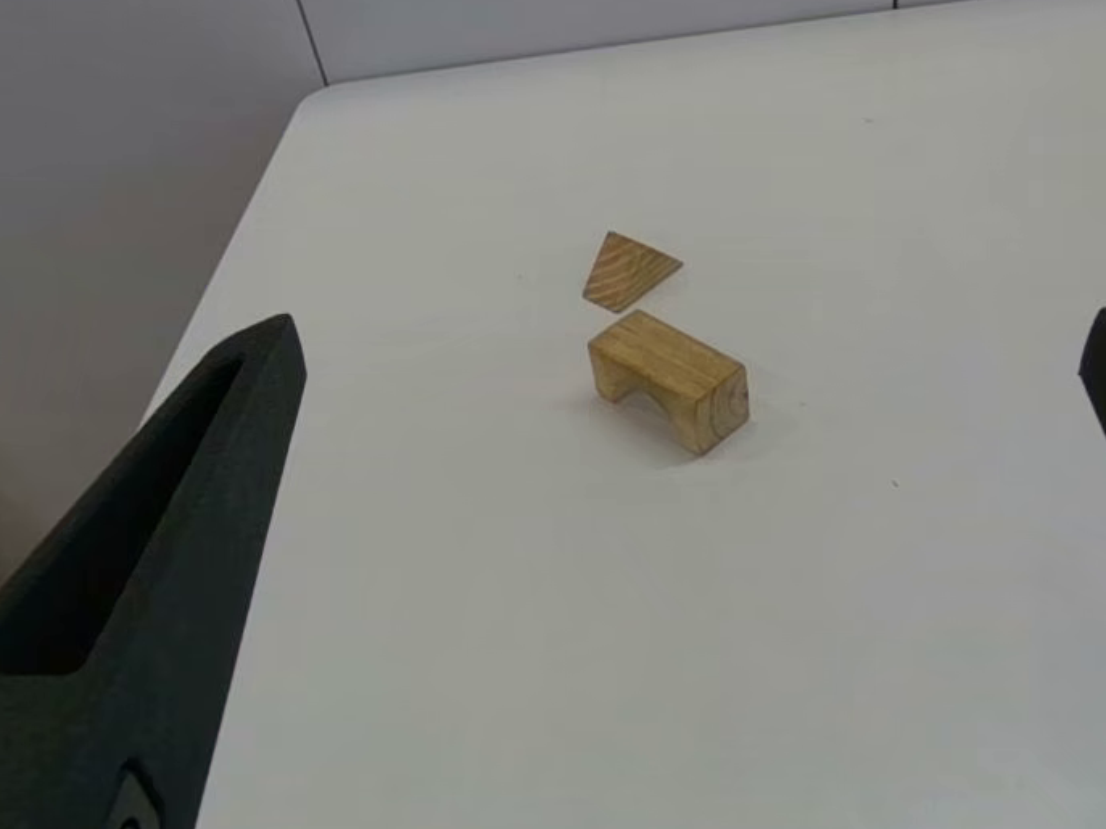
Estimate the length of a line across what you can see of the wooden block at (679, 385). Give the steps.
Physical span ≈ 6.8 cm
Edge pixels: (598, 336), (742, 423)
Span in pixels = √((742 - 598)² + (423 - 336)²) = 168 px
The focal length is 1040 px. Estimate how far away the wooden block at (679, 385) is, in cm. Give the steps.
Distance from the camera = focal length × physical span / span in pixels = 1040 × 6.8 / 168 = 42.1 cm
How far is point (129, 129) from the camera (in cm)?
74.2
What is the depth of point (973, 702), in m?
0.315
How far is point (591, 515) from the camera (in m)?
0.391
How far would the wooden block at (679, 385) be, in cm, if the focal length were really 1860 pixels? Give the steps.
Distance from the camera = focal length × physical span / span in pixels = 1860 × 6.8 / 168 = 75.3 cm
